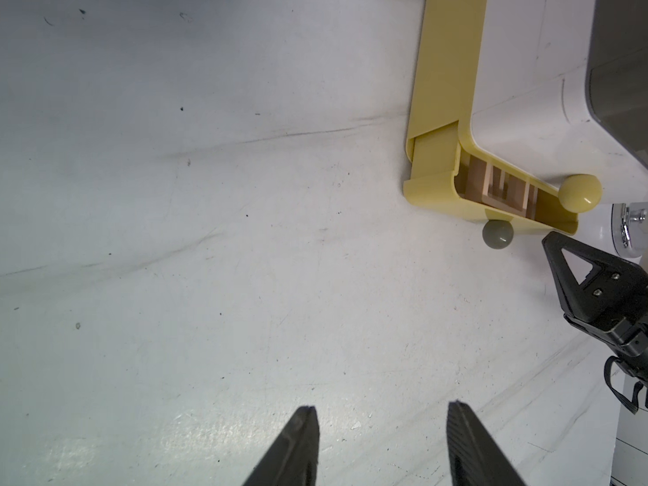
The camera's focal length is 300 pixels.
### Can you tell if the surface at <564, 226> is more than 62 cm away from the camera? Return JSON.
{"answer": false}

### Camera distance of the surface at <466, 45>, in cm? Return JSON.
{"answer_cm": 21.0}

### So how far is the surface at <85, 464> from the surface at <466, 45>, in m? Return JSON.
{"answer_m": 0.347}

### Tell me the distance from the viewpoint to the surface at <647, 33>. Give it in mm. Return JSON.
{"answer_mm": 114}

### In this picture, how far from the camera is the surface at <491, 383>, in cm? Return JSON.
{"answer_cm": 33.8}

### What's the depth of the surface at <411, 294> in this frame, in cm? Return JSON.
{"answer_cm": 27.5}

